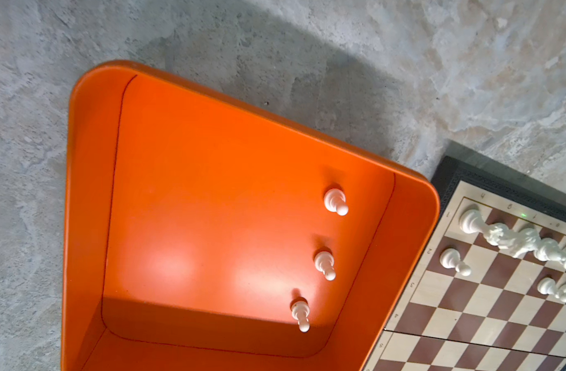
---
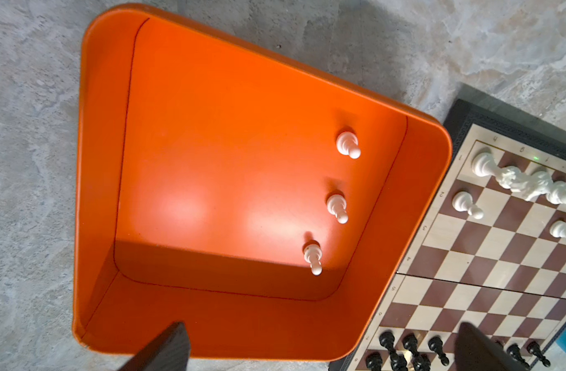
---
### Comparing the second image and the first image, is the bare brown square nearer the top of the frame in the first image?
no

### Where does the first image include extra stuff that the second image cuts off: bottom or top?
top

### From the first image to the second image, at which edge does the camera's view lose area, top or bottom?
top

